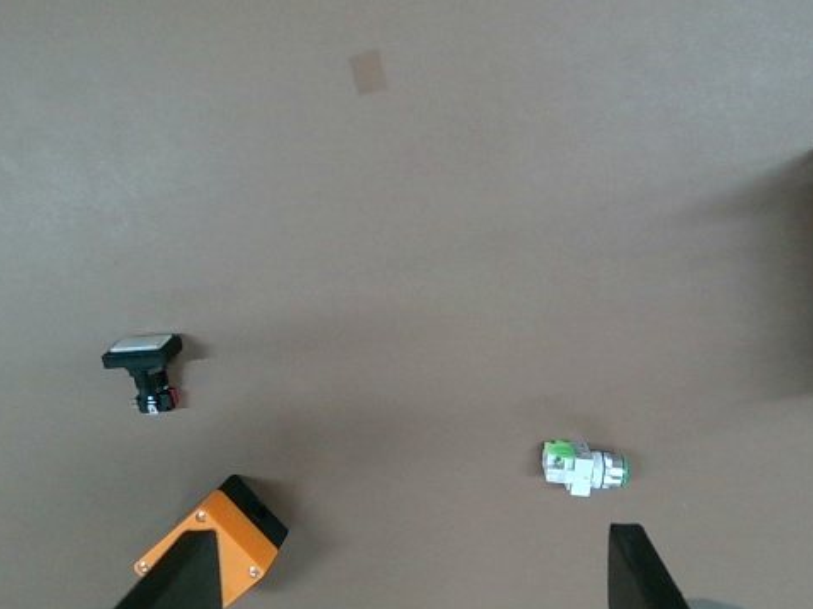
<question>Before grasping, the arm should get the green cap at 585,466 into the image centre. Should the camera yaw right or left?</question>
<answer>right</answer>
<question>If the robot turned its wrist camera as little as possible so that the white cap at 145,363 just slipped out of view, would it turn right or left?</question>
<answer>right</answer>
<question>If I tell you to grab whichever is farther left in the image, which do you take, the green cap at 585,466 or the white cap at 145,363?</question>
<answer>the white cap</answer>
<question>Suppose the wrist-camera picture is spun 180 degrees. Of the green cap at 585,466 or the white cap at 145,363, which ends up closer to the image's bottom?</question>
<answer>the white cap</answer>
